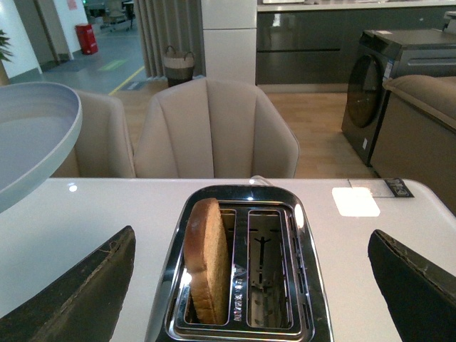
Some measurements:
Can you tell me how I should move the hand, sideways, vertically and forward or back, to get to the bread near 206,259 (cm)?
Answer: Left 2.7 cm, down 11.5 cm and forward 9.7 cm
